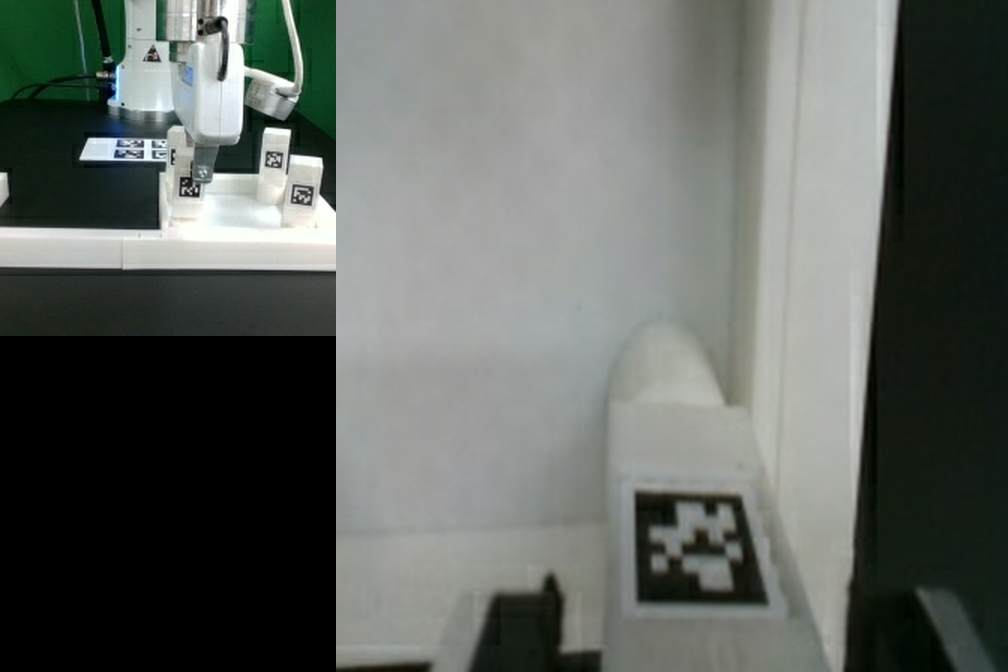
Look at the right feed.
Input: From where the camera sits, does the slab seen at x=489, y=277 lie nearer than pixel x=791, y=35? Yes or no?
Output: no
Input: the camera and the leg seen at x=697, y=478 more than 0.07m apart? Yes or no?
Output: yes
Input: Tell me how far into the scene pixel x=632, y=630 sits, measured from the camera. I need it in meters.
Output: 0.068m
Input: Estimate the camera's range to pixel x=337, y=415. I need it in meters.
Output: 0.145m
Input: Any idea how far the leg seen at x=697, y=478 is from the slab seen at x=489, y=277? I need it in meters.
Output: 0.073m
Input: Quick one: depth of pixel x=492, y=553? I need it in meters.
Output: 0.150m
